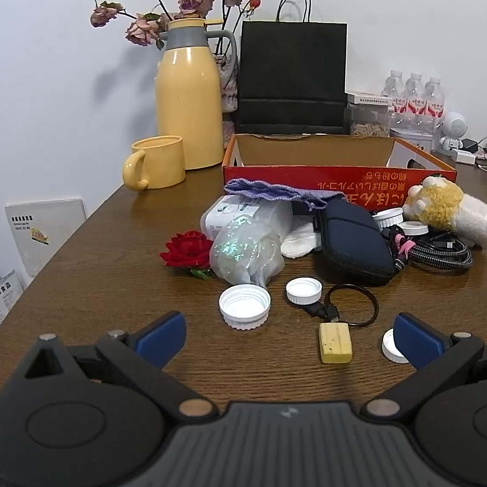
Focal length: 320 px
[request] need width of the plastic bag @ 246,250
(in inches) Format: JSON
[reply] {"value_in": 2.3}
[request] Distance of the navy pouch @ 355,248 relative to the plastic bag @ 246,250? (in inches) Format: JSON
[reply] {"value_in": 4.0}
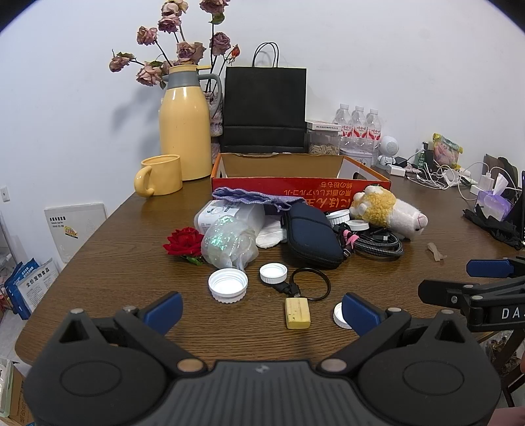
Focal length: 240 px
[request] need width of the yellow eraser-like block @ 296,306
(in inches) Format: JSON
[reply] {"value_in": 0.9}
[request] Distance of the red cardboard box @ 327,181 relative to the yellow eraser-like block @ 296,306? (in inches) Format: JSON
[reply] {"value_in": 9.7}
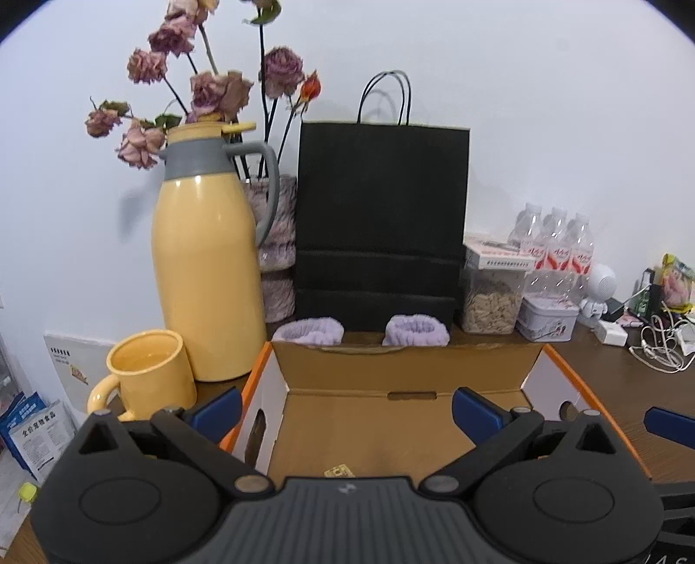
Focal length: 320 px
[request] need width of the black paper bag @ 382,192
(in inches) Format: JSON
[reply] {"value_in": 9.9}
[request] Distance of the black paper bag @ 382,192 relative to the cardboard box @ 372,410? (in inches) Format: JSON
[reply] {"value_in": 11.8}
